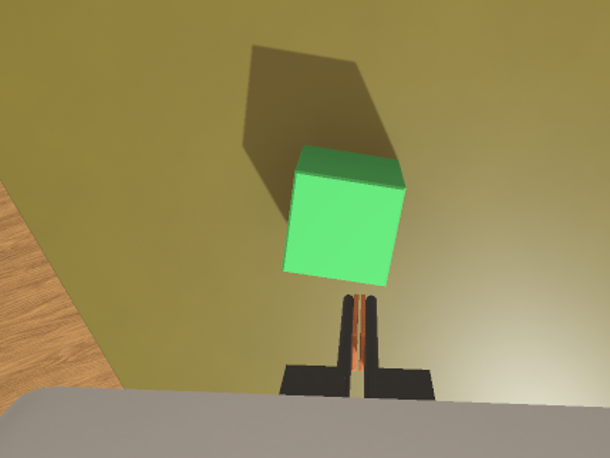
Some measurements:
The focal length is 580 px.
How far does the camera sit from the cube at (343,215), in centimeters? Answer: Close to 26.7 centimeters.
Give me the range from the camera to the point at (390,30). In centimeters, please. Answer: About 28.3 centimeters from the camera.
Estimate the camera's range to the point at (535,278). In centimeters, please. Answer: Maybe 32.6 centimeters.
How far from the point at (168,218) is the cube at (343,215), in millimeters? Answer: Just about 112 millimeters.
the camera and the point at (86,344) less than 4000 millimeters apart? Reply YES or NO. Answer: YES.
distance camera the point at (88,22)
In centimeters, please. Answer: It's about 29.4 centimeters away.
